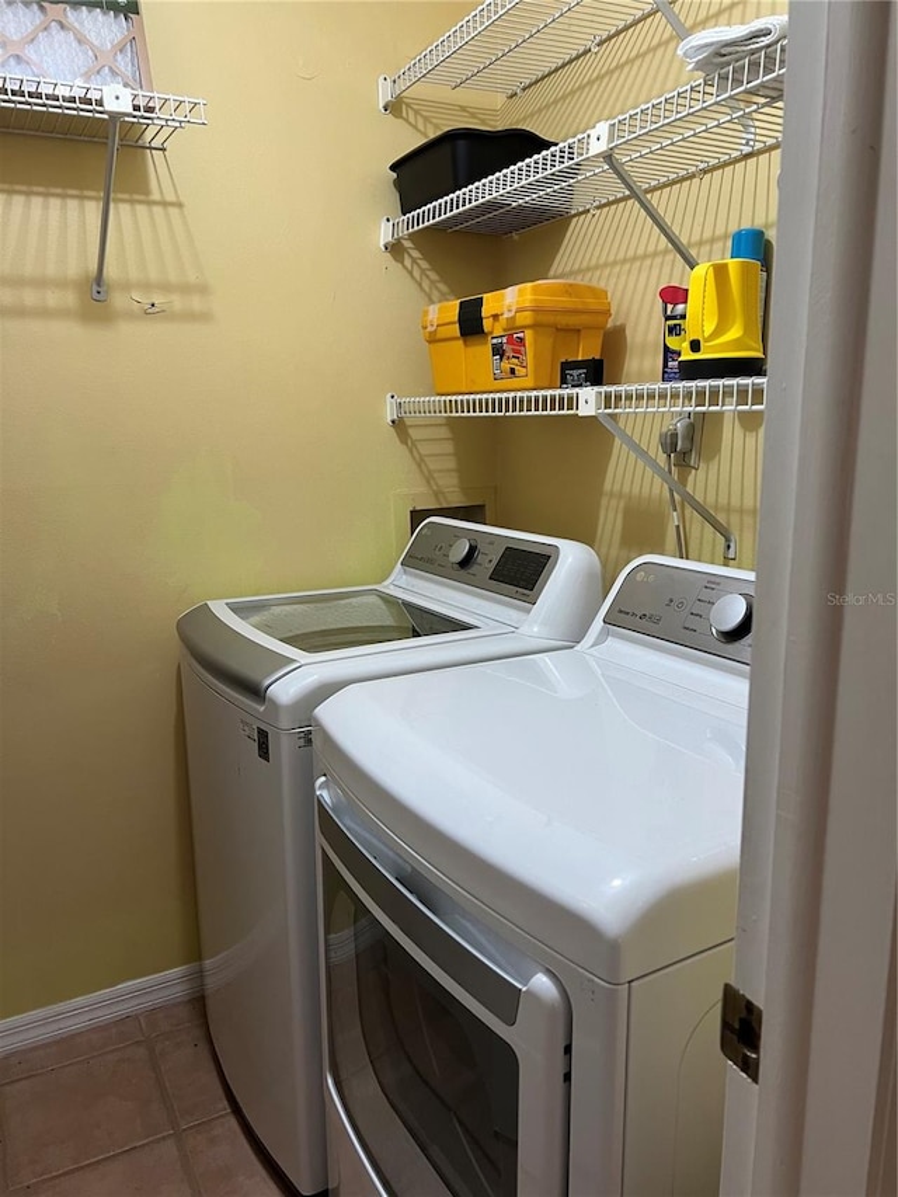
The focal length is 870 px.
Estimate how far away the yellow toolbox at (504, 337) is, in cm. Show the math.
Opposite edges: (425, 343), (611, 315)
Physical size ≈ 38.1 cm
Apparent size = sqrt((611 - 425)^2 + (343 - 315)^2) = 188 px
Depth = focal length * physical size / apparent size = 870 * 38.1 / 188 = 176.3 cm
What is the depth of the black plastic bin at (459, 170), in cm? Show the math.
Opposite edges: (401, 213), (555, 142)
Physical size ≈ 35.3 cm
Apparent size = sqrt((555 - 401)^2 + (213 - 142)^2) = 170 px
Depth = focal length * physical size / apparent size = 870 * 35.3 / 170 = 180.7 cm
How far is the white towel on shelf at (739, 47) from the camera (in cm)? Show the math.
Opposite edges: (683, 62), (787, 17)
Physical size ≈ 15.1 cm
Apparent size = sqrt((787 - 683)^2 + (62 - 17)^2) = 113 px
Depth = focal length * physical size / apparent size = 870 * 15.1 / 113 = 116.3 cm
